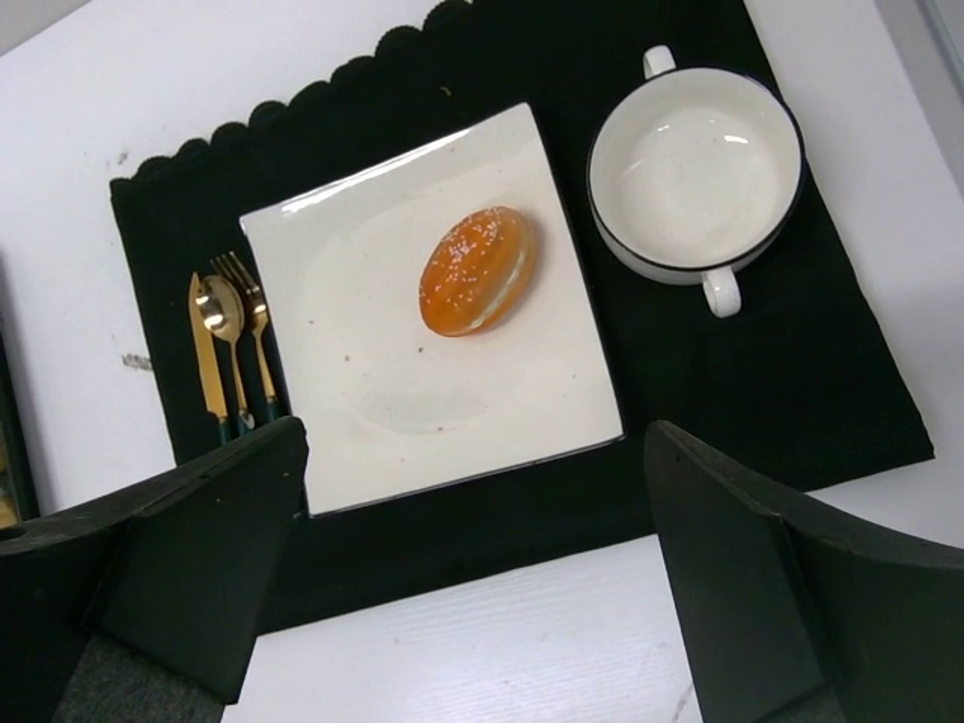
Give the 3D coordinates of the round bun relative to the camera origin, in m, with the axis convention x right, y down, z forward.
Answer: (-0.010, -0.046, 0.330)
